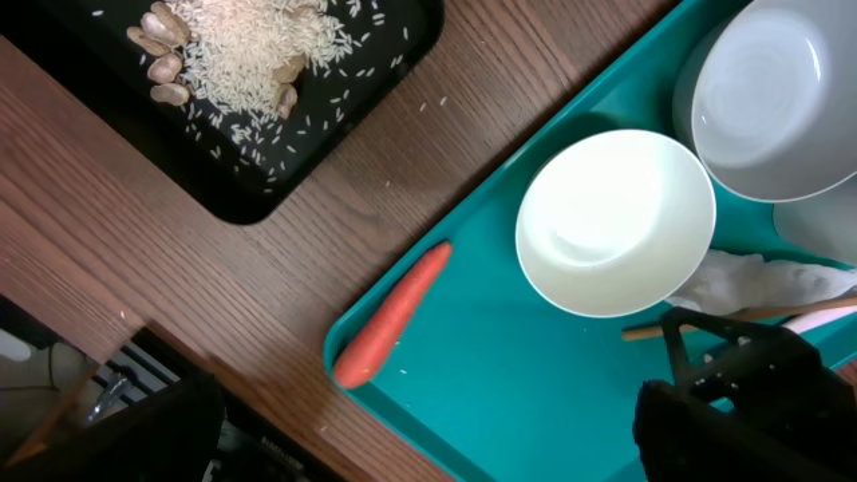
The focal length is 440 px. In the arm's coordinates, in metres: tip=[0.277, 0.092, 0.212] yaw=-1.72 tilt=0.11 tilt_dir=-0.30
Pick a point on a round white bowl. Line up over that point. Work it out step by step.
Round white bowl: pixel (771, 118)
Where the gripper would land: (424, 182)
Error right in the picture ~ 0.225 m
Error up in the picture ~ 0.047 m
Picture right, in the arm's axes = (cos(yaw), sin(yaw)) = (cos(-1.72), sin(-1.72)) = (-0.149, -0.989)
Picture up, in the arm's axes = (-sin(yaw), cos(yaw)) = (0.989, -0.149)
Move = error right * picture right + error up * picture up = 0.225 * (-0.149, -0.989) + 0.047 * (0.989, -0.149) = (0.013, -0.230) m
Goal = tip + move = (0.277, 0.092) + (0.013, -0.230) = (0.290, -0.138) m
Distance to move = sqrt(0.013**2 + (-0.230)**2) = 0.230 m
Lined up already (within 0.02 m)? 0.230 >= 0.02, so no
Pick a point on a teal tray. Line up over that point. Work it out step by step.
Teal tray: pixel (504, 387)
Where the gripper would land: (424, 182)
Error right in the picture ~ 0.067 m
Error up in the picture ~ -0.171 m
Picture right, in the arm's axes = (cos(yaw), sin(yaw)) = (cos(-1.72), sin(-1.72)) = (-0.149, -0.989)
Picture up, in the arm's axes = (-sin(yaw), cos(yaw)) = (0.989, -0.149)
Move = error right * picture right + error up * picture up = 0.067 * (-0.149, -0.989) + (-0.171) * (0.989, -0.149) = (-0.179, -0.041) m
Goal = tip + move = (0.277, 0.092) + (-0.179, -0.041) = (0.098, 0.051) m
Distance to move = sqrt((-0.179)**2 + (-0.041)**2) = 0.184 m
Lined up already (within 0.02 m)? 0.184 >= 0.02, so no
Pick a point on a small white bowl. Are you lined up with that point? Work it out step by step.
Small white bowl: pixel (613, 229)
Where the gripper would land: (424, 182)
Error right in the picture ~ 0.133 m
Error up in the picture ~ -0.030 m
Picture right, in the arm's axes = (cos(yaw), sin(yaw)) = (cos(-1.72), sin(-1.72)) = (-0.149, -0.989)
Picture up, in the arm's axes = (-sin(yaw), cos(yaw)) = (0.989, -0.149)
Move = error right * picture right + error up * picture up = 0.133 * (-0.149, -0.989) + (-0.030) * (0.989, -0.149) = (-0.049, -0.127) m
Goal = tip + move = (0.277, 0.092) + (-0.049, -0.127) = (0.228, -0.035) m
Distance to move = sqrt((-0.049)**2 + (-0.127)**2) = 0.136 m
Lined up (within 0.02 m)? 0.136 >= 0.02, so no
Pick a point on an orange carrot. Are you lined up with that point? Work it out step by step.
Orange carrot: pixel (362, 360)
Where the gripper would land: (424, 182)
Error right in the picture ~ -0.044 m
Error up in the picture ~ -0.126 m
Picture right, in the arm's axes = (cos(yaw), sin(yaw)) = (cos(-1.72), sin(-1.72)) = (-0.149, -0.989)
Picture up, in the arm's axes = (-sin(yaw), cos(yaw)) = (0.989, -0.149)
Move = error right * picture right + error up * picture up = -0.044 * (-0.149, -0.989) + (-0.126) * (0.989, -0.149) = (-0.118, 0.062) m
Goal = tip + move = (0.277, 0.092) + (-0.118, 0.062) = (0.159, 0.154) m
Distance to move = sqrt((-0.118)**2 + 0.062**2) = 0.133 m
Lined up (within 0.02 m)? 0.133 >= 0.02, so no
